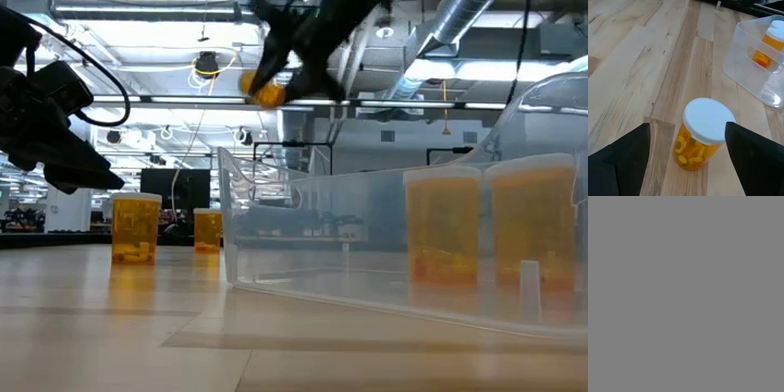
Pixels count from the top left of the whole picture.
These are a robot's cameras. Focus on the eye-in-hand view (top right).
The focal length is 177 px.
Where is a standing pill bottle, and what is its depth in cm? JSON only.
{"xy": [701, 136], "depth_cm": 14.1}
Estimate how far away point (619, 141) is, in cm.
8.0
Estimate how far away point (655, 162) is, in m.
0.187
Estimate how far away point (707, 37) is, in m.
0.418
